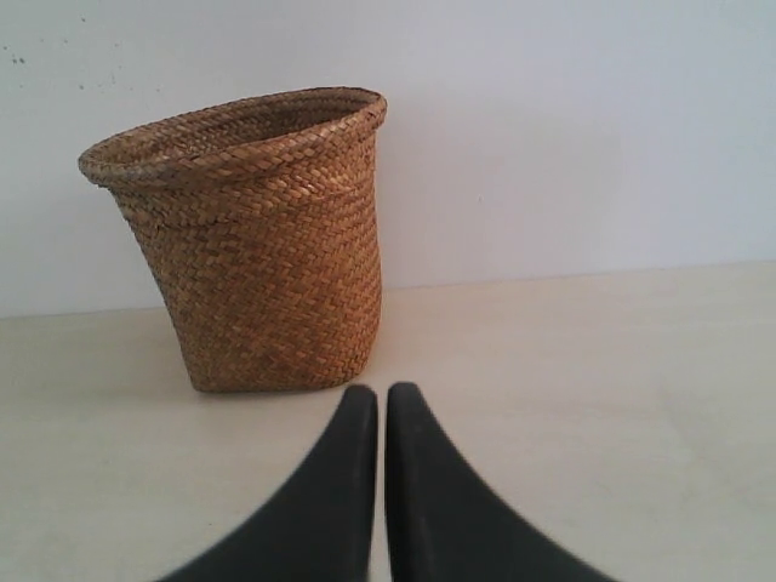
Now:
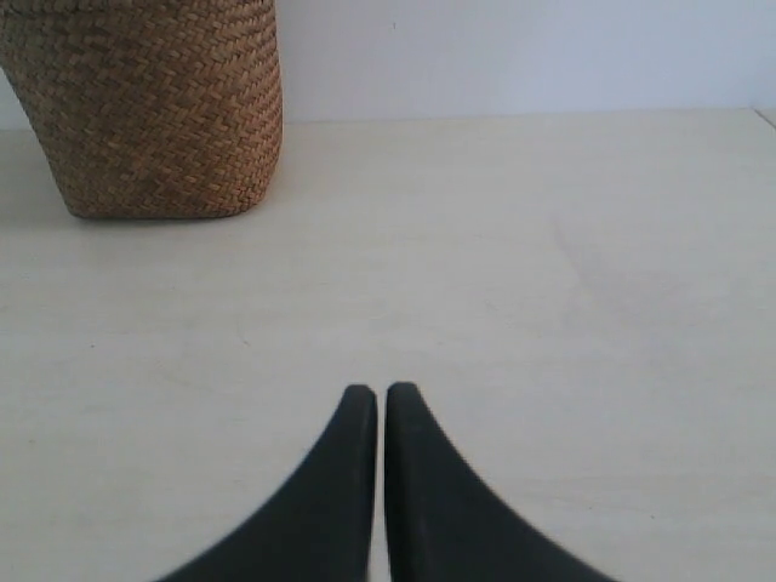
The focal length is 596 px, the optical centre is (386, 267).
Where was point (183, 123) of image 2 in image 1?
[297, 306]
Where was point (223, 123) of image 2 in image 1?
[331, 303]
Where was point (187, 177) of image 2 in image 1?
[298, 353]
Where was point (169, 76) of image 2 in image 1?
[286, 268]
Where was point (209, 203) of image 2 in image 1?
[316, 375]
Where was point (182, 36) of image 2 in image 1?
[299, 235]
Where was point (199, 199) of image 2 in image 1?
[307, 372]
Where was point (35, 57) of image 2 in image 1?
[178, 259]
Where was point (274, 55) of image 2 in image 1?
[374, 239]
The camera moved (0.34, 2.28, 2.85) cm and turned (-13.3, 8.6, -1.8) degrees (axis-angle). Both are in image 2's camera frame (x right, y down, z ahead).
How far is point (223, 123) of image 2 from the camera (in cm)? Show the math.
Same point in image 1: (331, 303)
Lens distortion: small
Without the rotation = (331, 303) rotated by (13.3, -8.6, 1.8) degrees = (238, 159)
Parallax in y = 159 − 123 = 36 px
Pixels from centre = 159 − 267 = -108 px
Depth = (focal length × move down − pixels from centre × move ahead) ÷ parallax = (596 × 2.28 − (-108) × 2.85) ÷ 36 = (1358.88 − (-307.8)) ÷ 36 = 1666.68 ÷ 36 = 46.3 cm
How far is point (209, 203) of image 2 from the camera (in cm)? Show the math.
Same point in image 1: (316, 375)
Lens distortion: small
Without the rotation = (316, 375) rotated by (13.3, -8.6, 1.8) degrees = (223, 233)
Parallax in y = 233 − 203 = 30 px
Pixels from centre = 233 − 267 = -34 px
Depth = (focal length × move down − pixels from centre × move ahead) ÷ parallax = (596 × 2.28 − (-34) × 2.85) ÷ 30 = (1358.88 − (-96.9)) ÷ 30 = 1455.78 ÷ 30 = 48.5 cm
